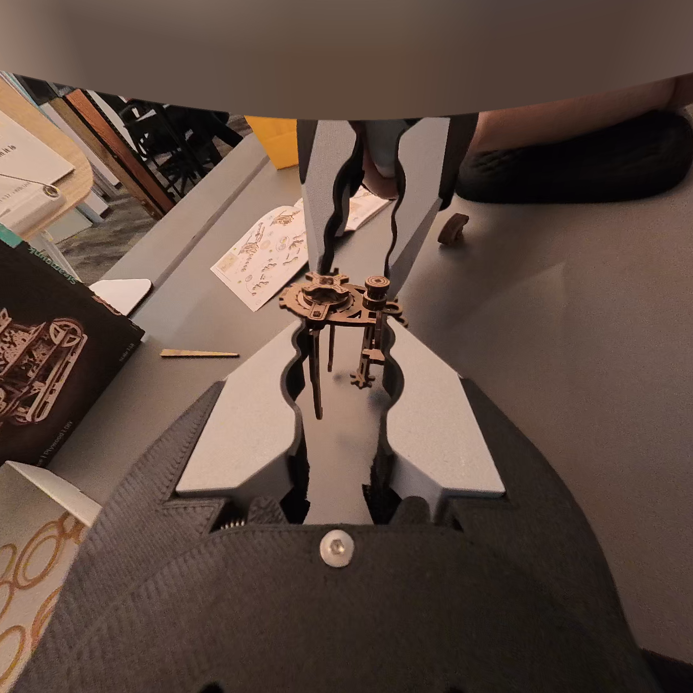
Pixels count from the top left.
Operator: How far away does the grey worktop at (543, 356) sit from the point where this was shot? [inches]
Robot: 7.4
Operator: What is the distance between the camera and the dark box at (49, 360)? [inches]
Robot: 10.4
Operator: Check whether the distance from the camera to the wooden model at (339, 304) exceeds 4in. (yes/no)
Robot: Yes
Operator: What's the camera's distance to the thin wooden stick at (199, 353)? [inches]
Robot: 11.5
Operator: What's the straight distance from the open instruction sheet at (262, 258) over to the forearm at (562, 123)? [inches]
Robot: 12.6
Operator: checking depth order, the forearm at (562, 123) or the open instruction sheet at (262, 258) nearer the camera?
Robot: forearm
